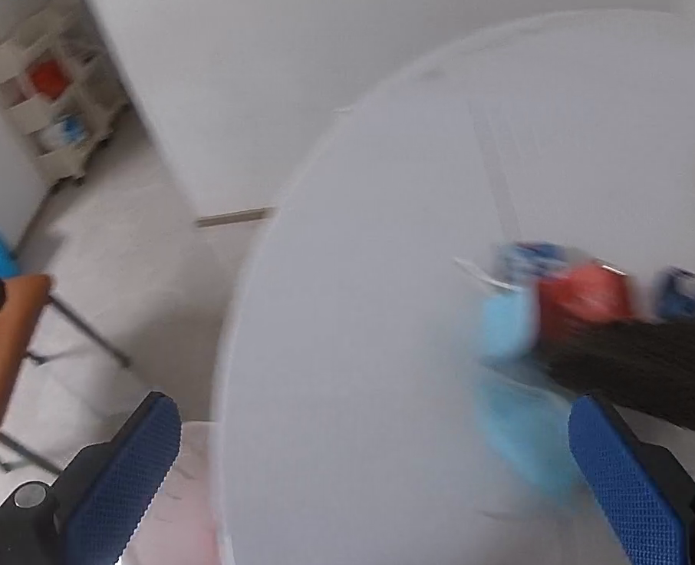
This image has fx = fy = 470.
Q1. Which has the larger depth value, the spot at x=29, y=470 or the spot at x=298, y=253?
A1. the spot at x=29, y=470

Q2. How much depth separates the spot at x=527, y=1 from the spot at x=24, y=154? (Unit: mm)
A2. 914 mm

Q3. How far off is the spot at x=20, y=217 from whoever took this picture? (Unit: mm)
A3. 1901 mm

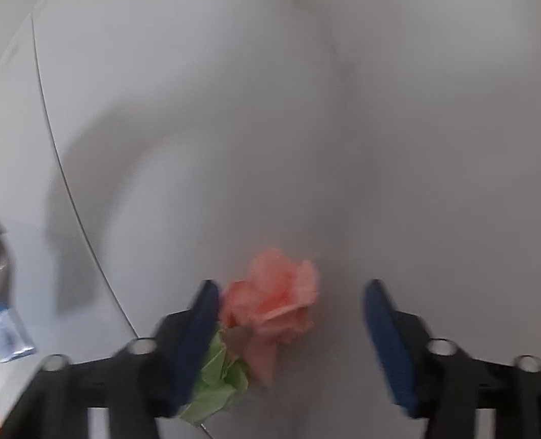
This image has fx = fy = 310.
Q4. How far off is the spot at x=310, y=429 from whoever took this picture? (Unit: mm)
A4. 118 mm

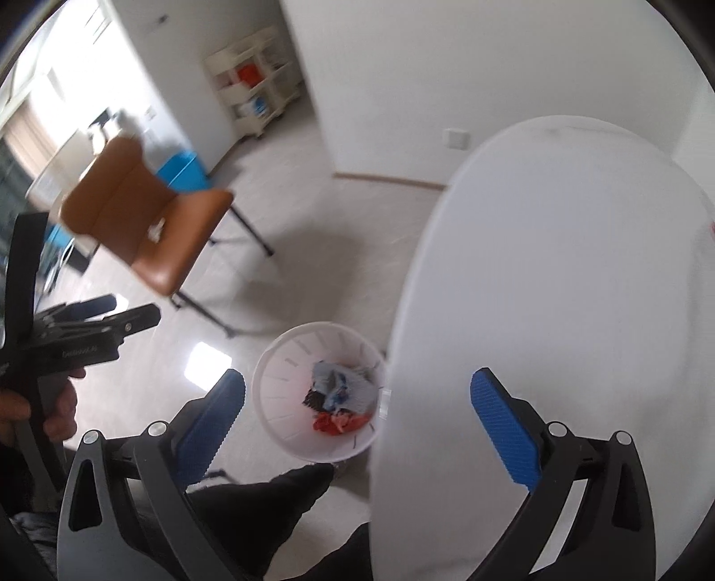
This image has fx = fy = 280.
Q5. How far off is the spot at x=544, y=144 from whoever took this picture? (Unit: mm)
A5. 333 mm

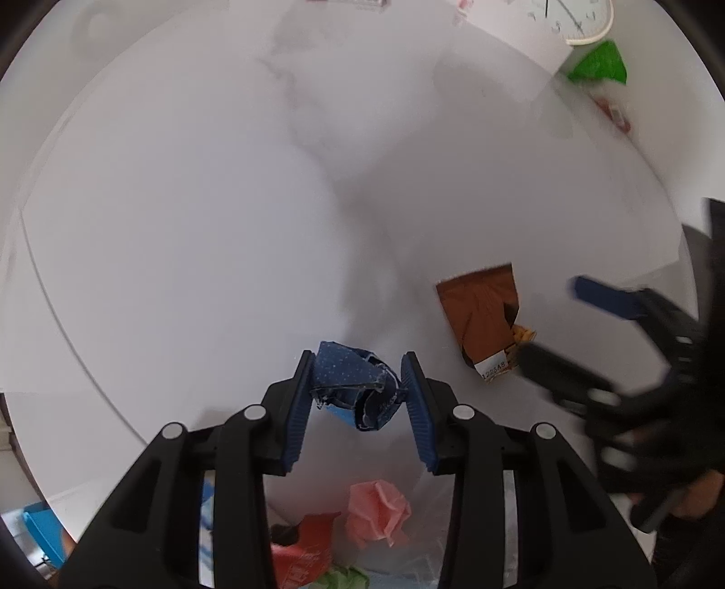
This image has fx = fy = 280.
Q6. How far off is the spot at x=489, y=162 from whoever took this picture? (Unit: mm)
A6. 202 mm

